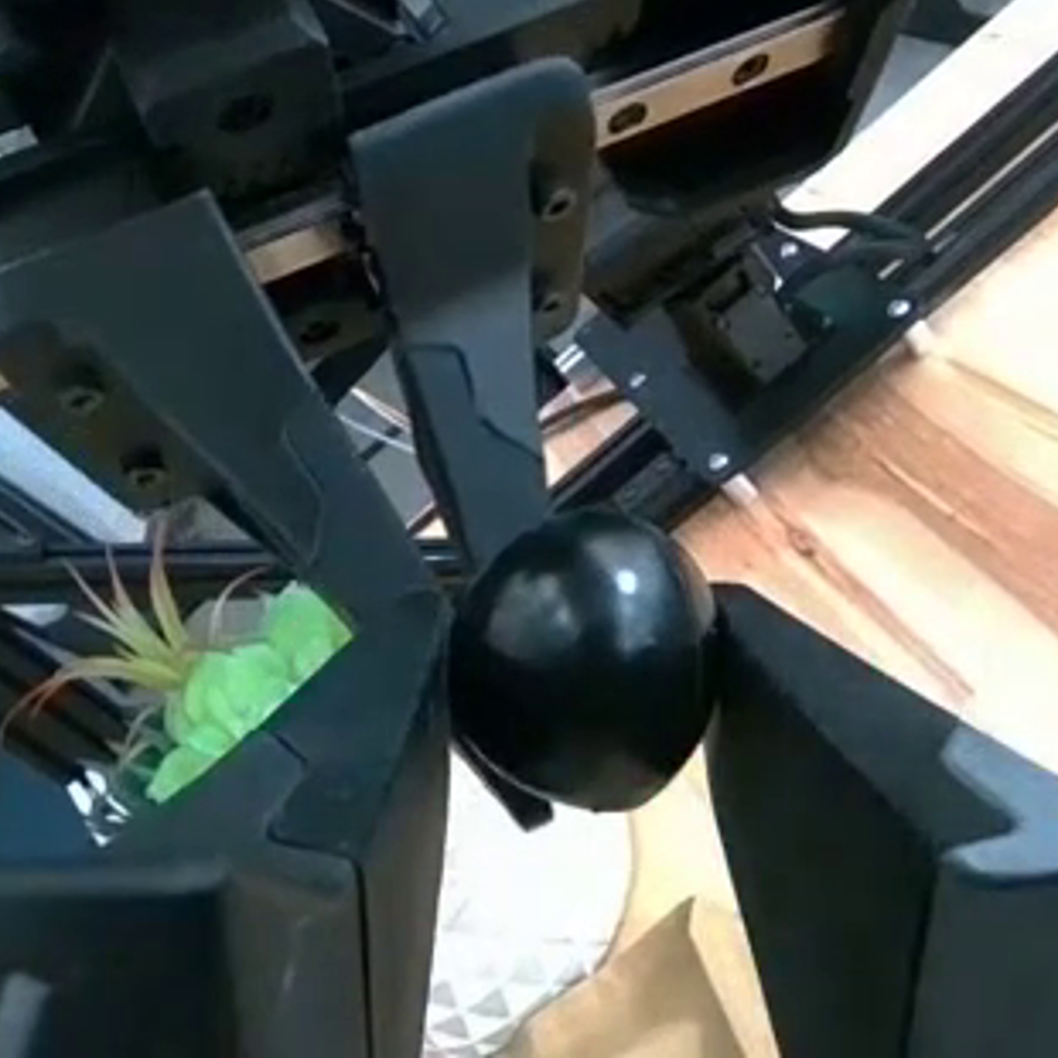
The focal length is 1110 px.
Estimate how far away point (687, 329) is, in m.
0.520
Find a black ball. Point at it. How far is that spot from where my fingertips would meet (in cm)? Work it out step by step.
Where the fingertips would meet: at (591, 635), depth ≈ 10.9 cm
Black ball: at (578, 667), depth ≈ 9.3 cm
Ahead = object depth − fingertip depth = 9.3 − 10.9 = -1.6 cm
Right of the fingertips ≈ -0.3 cm
Down from the fingertips ≈ 0.0 cm
Total distance = √(ahead² + right² + down²) = √((-1.6)² + (-0.3)² + 0.0²) = 1.6 cm
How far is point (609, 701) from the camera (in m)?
0.093
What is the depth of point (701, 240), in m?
0.469
